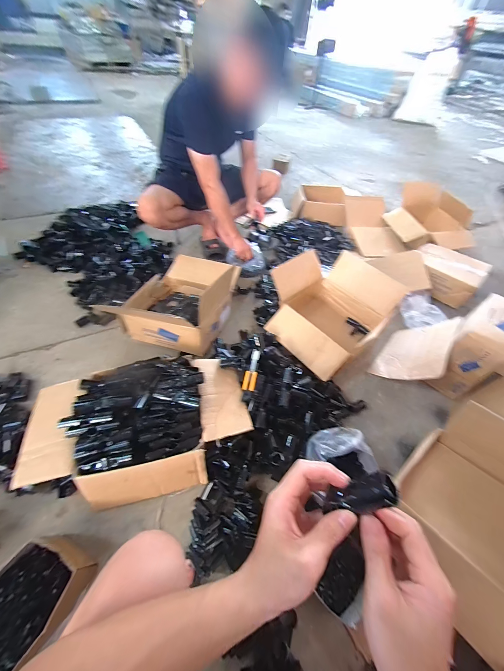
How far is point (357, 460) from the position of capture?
76.0 cm

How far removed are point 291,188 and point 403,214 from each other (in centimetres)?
93.6

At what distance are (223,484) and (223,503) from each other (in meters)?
0.042

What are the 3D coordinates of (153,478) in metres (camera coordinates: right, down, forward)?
(-0.256, 0.375, 0.647)

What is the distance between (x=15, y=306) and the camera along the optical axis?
101.2cm

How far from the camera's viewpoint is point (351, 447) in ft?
2.240

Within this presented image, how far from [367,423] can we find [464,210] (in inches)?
69.70

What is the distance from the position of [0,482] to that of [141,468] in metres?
0.413

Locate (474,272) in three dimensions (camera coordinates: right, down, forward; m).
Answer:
(1.160, -0.329, 1.293)

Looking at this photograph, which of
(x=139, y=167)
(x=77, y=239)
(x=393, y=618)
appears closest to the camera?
(x=393, y=618)

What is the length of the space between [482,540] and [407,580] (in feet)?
1.833

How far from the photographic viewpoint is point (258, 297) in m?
1.241

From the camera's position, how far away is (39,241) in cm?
128.9

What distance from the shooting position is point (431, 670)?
0.636 ft

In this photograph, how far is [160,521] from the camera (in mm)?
654

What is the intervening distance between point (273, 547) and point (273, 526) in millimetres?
16

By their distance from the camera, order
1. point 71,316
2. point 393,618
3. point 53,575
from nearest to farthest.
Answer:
point 393,618 < point 53,575 < point 71,316

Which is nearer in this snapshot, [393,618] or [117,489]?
[393,618]

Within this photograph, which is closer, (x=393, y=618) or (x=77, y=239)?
(x=393, y=618)

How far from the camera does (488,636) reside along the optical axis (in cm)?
46.9

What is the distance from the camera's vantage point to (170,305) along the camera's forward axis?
1053mm

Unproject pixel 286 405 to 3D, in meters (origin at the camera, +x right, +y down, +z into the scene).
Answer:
(0.100, 0.201, 0.712)

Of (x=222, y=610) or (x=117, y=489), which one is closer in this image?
(x=222, y=610)
